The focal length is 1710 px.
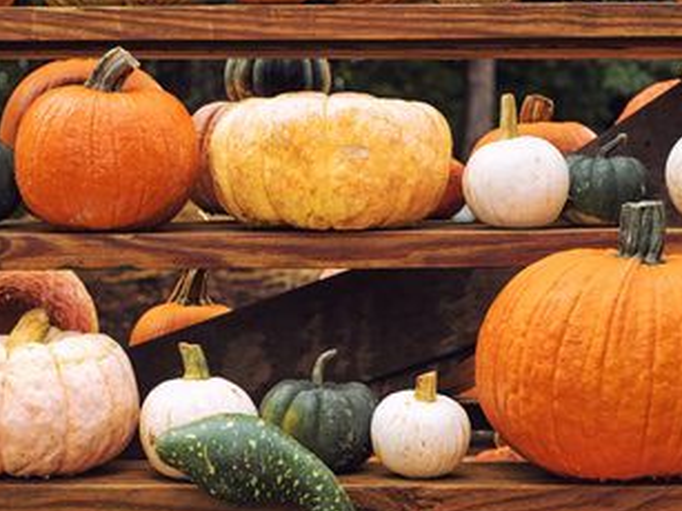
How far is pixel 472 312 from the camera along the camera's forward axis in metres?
4.31

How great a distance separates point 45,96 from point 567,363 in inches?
49.2

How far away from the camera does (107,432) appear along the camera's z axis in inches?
139

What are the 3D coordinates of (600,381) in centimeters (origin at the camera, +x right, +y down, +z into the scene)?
(50, 24, 332)

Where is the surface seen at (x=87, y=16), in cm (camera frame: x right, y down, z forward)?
(-53, -50, 360)

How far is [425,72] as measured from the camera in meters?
15.5

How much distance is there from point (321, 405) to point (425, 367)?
0.85 meters

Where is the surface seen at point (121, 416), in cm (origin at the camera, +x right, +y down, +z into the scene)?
(-46, 34, 356)

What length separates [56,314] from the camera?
15.3 feet

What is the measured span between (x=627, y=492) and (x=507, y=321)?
41 cm

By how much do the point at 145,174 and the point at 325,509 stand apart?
2.68 ft

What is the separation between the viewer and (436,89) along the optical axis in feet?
51.0

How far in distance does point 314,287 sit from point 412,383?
437 millimetres

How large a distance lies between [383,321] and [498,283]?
1.01 ft

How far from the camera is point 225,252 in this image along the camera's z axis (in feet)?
11.6

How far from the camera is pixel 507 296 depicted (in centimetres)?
351

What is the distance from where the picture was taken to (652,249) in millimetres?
3395

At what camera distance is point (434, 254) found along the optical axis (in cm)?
356
